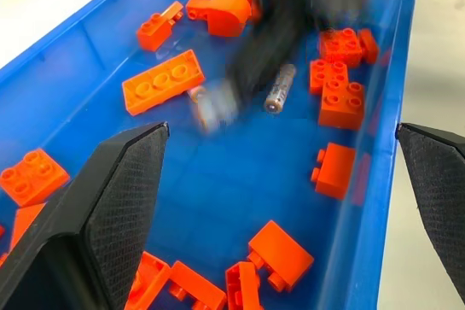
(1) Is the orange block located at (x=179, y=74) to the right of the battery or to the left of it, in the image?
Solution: left
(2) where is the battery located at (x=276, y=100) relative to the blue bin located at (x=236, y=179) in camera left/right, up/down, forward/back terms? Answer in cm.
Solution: 2.7 right, 5.2 up and 2.0 forward
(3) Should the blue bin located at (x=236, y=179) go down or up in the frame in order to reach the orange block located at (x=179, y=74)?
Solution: up
